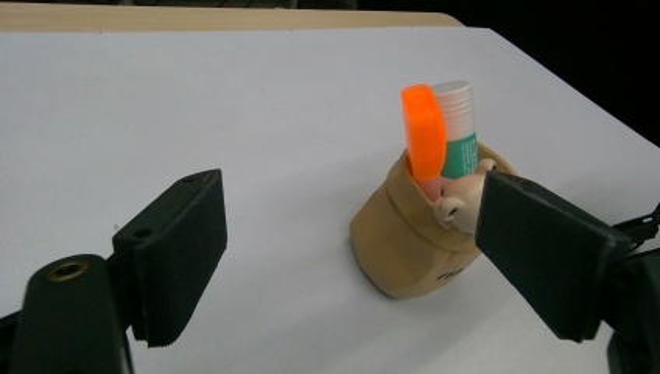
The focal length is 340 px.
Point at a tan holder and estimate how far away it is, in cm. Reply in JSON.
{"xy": [413, 253], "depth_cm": 18.0}
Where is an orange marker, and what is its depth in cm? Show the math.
Position in the image: (422, 114)
Endpoints: (408, 144), (445, 140)
Size in the image = sqrt((445 - 408)^2 + (144 - 140)^2) = 37 px
Actual size ≈ 1.7 cm
Distance from the camera = focal length * actual size / size in the image = 340 * 1.7 / 37 = 15.6 cm
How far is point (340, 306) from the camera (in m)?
0.202
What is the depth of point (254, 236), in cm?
21.8
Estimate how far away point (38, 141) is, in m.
0.224
